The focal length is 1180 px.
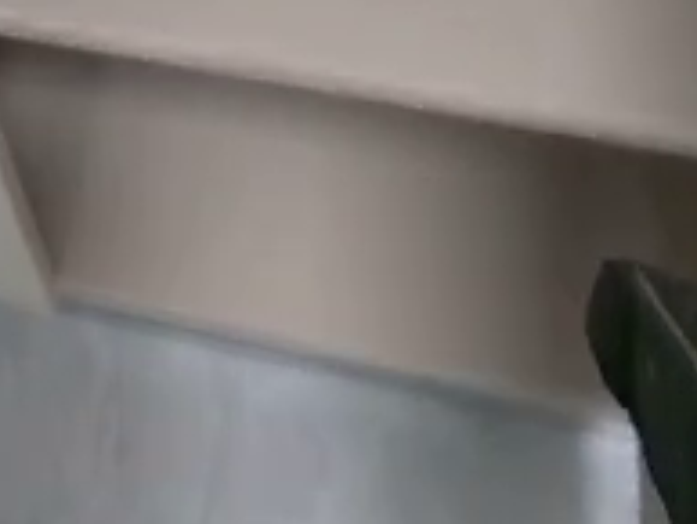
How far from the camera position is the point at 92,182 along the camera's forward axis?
2.680 ft

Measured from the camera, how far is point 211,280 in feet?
2.639

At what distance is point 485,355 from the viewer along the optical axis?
79.6 centimetres

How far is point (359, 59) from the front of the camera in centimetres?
51.9

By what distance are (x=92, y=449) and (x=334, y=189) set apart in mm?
264

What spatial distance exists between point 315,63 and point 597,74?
11.3 centimetres

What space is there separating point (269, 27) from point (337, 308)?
312 mm

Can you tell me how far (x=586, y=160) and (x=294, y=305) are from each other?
21.5 cm

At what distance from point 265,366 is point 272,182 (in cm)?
15.3

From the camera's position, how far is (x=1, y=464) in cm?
86.1

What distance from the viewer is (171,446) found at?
880 millimetres

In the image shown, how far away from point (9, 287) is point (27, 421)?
154 millimetres

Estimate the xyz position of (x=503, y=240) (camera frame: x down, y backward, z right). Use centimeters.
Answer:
(-1.4, -82.0, 9.6)

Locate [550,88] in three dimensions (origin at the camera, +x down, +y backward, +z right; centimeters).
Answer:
(-7.1, -52.0, 7.8)

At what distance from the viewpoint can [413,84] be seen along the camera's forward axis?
20.40 inches

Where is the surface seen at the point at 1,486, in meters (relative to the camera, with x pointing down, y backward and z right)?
(0.168, -0.855, -0.258)

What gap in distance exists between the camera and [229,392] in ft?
2.941

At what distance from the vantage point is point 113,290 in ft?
2.613
